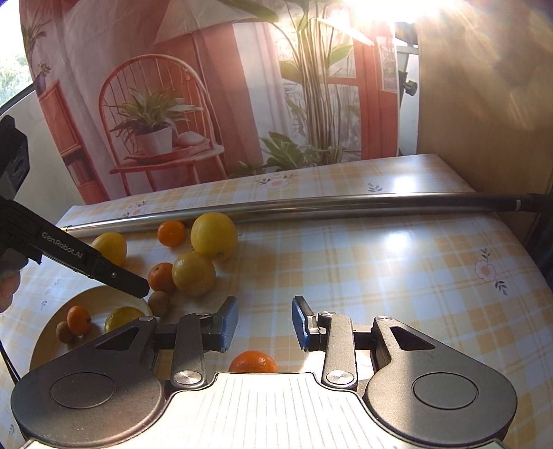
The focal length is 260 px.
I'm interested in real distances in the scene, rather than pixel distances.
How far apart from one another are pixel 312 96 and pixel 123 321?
622 millimetres

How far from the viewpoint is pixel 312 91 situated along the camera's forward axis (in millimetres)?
558

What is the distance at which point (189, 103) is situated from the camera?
630 mm

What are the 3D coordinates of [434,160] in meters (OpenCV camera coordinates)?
(0.325, -0.156, 0.400)

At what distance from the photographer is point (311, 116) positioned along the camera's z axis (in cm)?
60.7

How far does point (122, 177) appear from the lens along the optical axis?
0.84m

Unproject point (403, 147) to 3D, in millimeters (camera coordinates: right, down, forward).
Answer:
(386, -264, 612)

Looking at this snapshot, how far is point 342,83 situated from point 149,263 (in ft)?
1.89

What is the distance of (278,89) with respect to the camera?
573 mm

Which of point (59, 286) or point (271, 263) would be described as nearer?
point (271, 263)

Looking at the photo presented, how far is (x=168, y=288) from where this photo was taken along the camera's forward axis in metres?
0.27

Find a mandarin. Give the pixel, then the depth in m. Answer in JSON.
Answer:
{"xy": [78, 319], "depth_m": 0.231}

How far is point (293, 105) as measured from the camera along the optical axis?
0.60 meters

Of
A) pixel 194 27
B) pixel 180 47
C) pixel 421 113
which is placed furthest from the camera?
pixel 180 47

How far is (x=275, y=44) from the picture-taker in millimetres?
487

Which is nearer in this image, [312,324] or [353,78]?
[312,324]

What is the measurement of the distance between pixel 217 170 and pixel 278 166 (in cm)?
19.0

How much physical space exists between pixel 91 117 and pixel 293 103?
0.68 metres

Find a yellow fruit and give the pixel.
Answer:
[121, 318]

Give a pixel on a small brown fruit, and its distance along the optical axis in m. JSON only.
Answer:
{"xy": [64, 332], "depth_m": 0.227}
